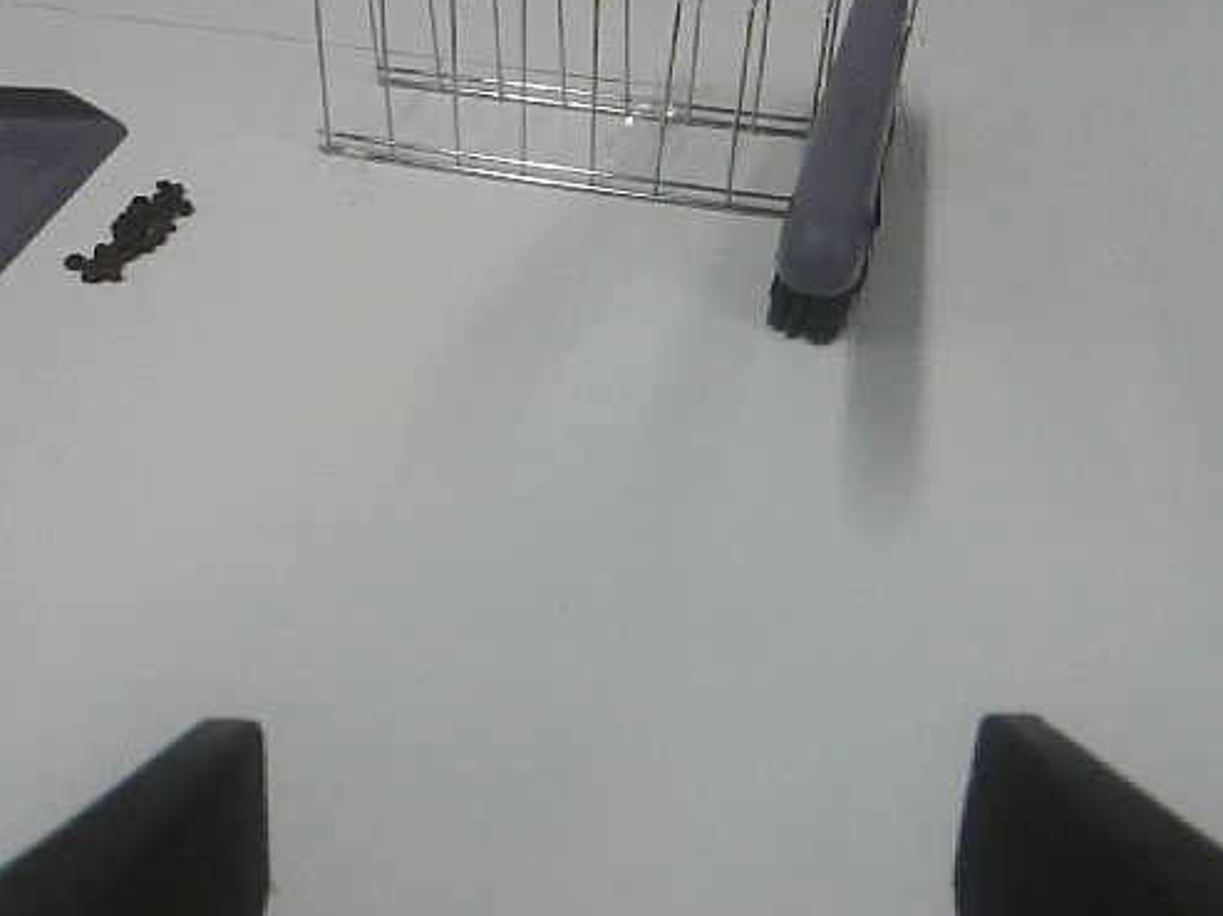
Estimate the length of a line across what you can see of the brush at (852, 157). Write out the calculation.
Physical span ≈ 3.2 cm
Edge pixels: (806, 146), (881, 164)
Apparent span = √((881 − 806)² + (164 − 146)²) = 77 px
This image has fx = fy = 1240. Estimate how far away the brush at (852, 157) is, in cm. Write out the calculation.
Depth = focal length × physical span ÷ apparent span = 1240 × 3.2 ÷ 77 = 51.5 cm
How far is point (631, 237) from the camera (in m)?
0.616
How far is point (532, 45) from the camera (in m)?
0.746
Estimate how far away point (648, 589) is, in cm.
45.6
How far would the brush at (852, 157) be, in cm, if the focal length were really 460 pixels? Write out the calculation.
Depth = focal length × physical span ÷ apparent span = 460 × 3.2 ÷ 77 = 19.1 cm
